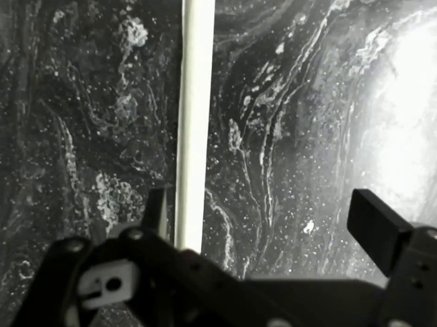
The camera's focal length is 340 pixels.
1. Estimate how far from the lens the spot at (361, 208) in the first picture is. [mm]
153 millimetres.
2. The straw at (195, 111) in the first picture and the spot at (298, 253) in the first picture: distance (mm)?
119 millimetres.
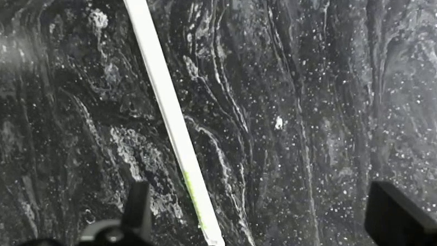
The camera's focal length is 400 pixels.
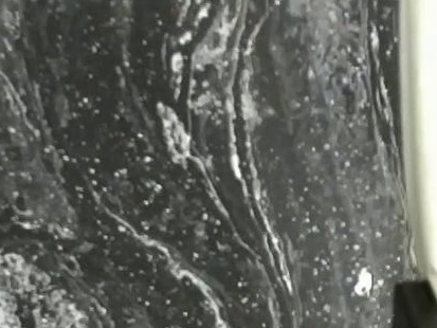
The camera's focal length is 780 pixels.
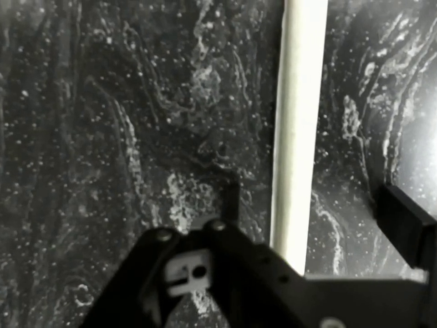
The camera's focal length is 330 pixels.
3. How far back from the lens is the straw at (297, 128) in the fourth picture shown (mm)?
142 millimetres.
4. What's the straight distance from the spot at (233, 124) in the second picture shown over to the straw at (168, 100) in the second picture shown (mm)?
54 millimetres.
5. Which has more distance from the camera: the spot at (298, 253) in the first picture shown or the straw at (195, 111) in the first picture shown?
The spot at (298, 253) in the first picture shown.
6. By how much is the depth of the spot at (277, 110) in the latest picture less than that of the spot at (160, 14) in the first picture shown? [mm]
40 millimetres.
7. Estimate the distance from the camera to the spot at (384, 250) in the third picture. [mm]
248 millimetres.
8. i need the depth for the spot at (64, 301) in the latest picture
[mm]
203 millimetres.
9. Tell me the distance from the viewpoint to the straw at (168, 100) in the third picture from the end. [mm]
314 millimetres.
